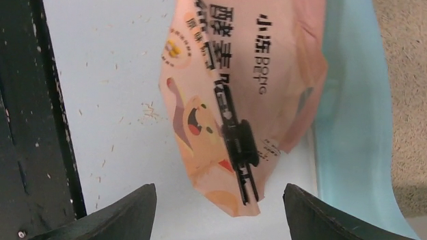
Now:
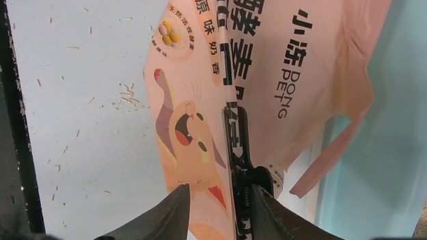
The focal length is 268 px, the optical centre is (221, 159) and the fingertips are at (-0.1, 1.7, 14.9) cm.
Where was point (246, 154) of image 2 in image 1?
[235, 116]
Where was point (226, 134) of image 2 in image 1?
[218, 106]
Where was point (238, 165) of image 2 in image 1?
[229, 125]
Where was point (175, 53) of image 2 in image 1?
[179, 62]
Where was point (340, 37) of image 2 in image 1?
[295, 28]
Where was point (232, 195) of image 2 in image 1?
[229, 151]
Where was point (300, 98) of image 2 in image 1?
[274, 76]
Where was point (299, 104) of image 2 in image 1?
[274, 81]
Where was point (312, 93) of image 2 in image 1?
[282, 71]
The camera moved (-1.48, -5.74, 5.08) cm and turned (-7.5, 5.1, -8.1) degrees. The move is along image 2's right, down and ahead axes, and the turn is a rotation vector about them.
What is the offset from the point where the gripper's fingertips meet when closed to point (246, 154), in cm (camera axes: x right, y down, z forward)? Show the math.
In image 1: (235, 116)
Lens distortion: small
With the camera's turn undone = (235, 116) rotated by (7.5, -5.1, 8.1) degrees = (220, 80)
Disparity in y = 80 − 154 = -74 px
Pixels from centre = 80 − 159 = -79 px
Depth = (focal length × move down − pixels from centre × move ahead) / disparity = (268 × (-5.74) − (-79) × 5.08) / (-74) = (-1538.32 − (-401.32)) / (-74) = -1137 / (-74) = 15.4 cm
Right of the camera = (x − centre x) × depth / focal length = (246 − 221) × 15.4 / 268 = 1.4 cm
Down from the camera = (y − centre y) × depth / focal length = (154 − 159) × 15.4 / 268 = -0.3 cm
Offset = (right, down, depth) − fingertips = (1.4, -0.3, 15.4) − (-0.1, 1.7, 14.9) = (1.5, -2.0, 0.5) cm
If I closed now, would that point be between the fingertips? no
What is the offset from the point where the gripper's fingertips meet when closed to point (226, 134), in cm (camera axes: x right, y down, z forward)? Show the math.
In image 1: (218, 106)
Lens distortion: small
With the camera's turn undone = (218, 106) rotated by (7.5, -5.1, 8.1) degrees = (204, 67)
Disparity in y = 67 − 134 = -67 px
Pixels from centre = 67 − 159 = -92 px
Depth = (focal length × move down − pixels from centre × move ahead) / disparity = (268 × (-5.74) − (-92) × 5.08) / (-67) = (-1538.32 − (-467.36)) / (-67) = -1070.96 / (-67) = 16.0 cm
Right of the camera = (x − centre x) × depth / focal length = (226 − 221) × 16.0 / 268 = 0.3 cm
Down from the camera = (y − centre y) × depth / focal length = (134 − 159) × 16.0 / 268 = -1.5 cm
Offset = (right, down, depth) − fingertips = (0.3, -1.5, 16.0) − (-0.1, 1.7, 14.9) = (0.4, -3.2, 1.1) cm
If I closed now, would that point be between the fingertips? no
